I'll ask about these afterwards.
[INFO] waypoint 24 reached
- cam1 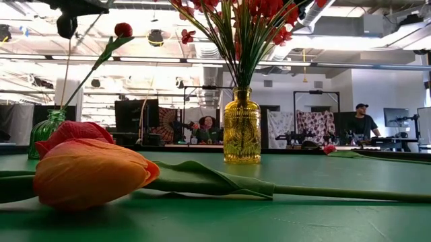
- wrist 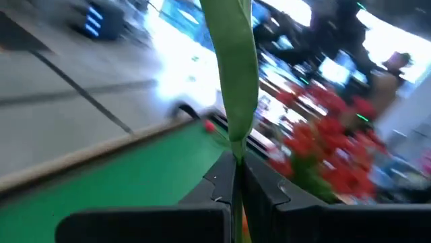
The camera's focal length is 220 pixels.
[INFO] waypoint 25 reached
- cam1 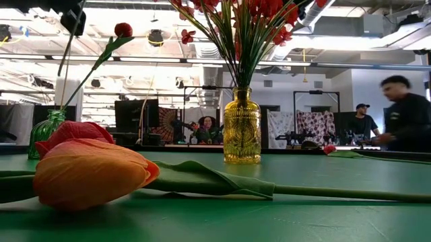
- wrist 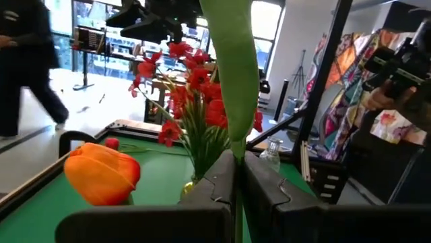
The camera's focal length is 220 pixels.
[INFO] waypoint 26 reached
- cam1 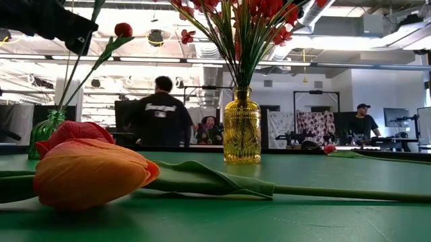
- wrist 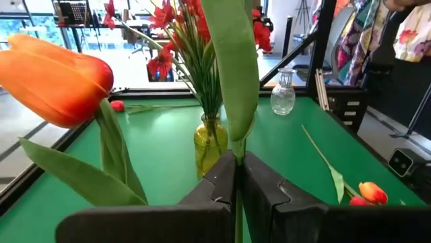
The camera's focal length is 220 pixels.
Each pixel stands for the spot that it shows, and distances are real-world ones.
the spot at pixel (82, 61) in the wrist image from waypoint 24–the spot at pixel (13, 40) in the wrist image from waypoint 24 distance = 0.61 m
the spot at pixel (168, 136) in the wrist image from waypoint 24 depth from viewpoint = 0.67 m
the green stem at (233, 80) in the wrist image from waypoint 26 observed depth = 0.09 m
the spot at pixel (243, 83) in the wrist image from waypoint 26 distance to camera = 0.09 m
